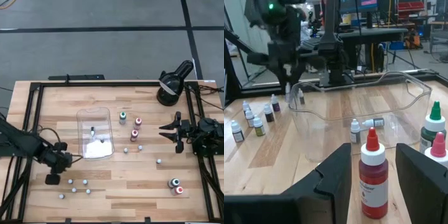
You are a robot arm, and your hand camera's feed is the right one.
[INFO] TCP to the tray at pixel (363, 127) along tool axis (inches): 8.4
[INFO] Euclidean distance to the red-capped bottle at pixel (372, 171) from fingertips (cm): 12.4
